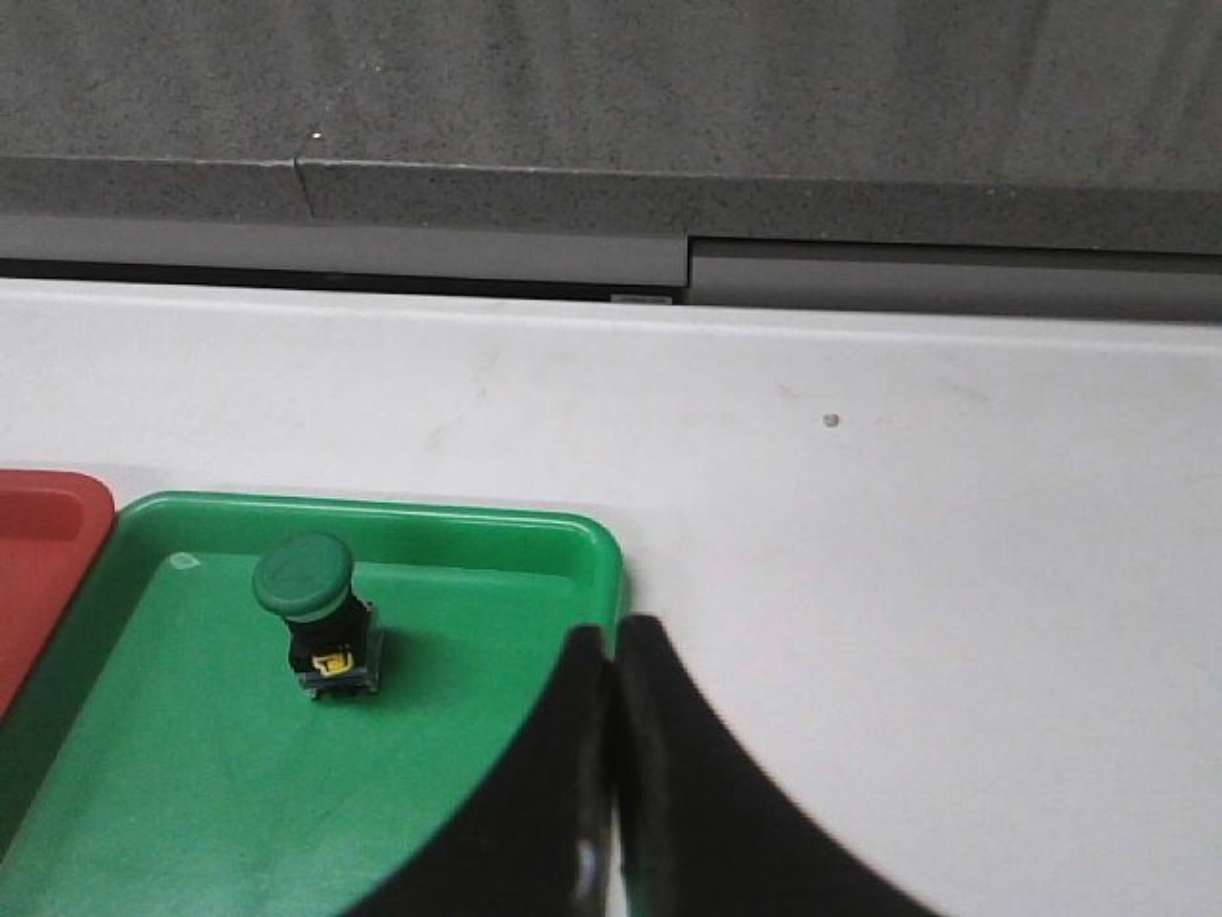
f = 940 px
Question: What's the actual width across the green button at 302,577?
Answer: 36 millimetres

